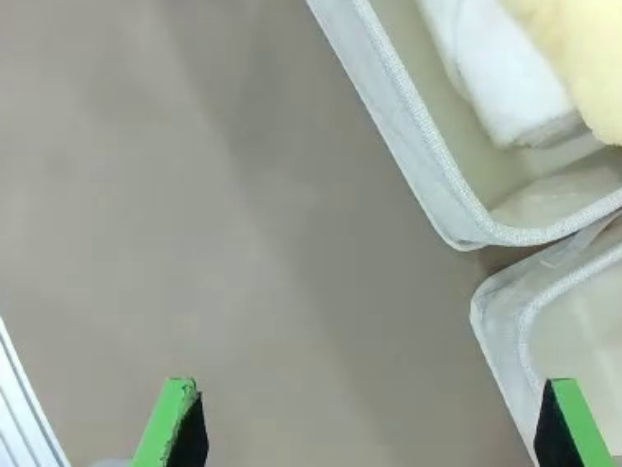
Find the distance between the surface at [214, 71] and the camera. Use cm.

roughly 39 centimeters

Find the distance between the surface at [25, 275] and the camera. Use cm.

roughly 39 centimeters

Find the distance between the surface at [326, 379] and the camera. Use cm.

roughly 39 centimeters

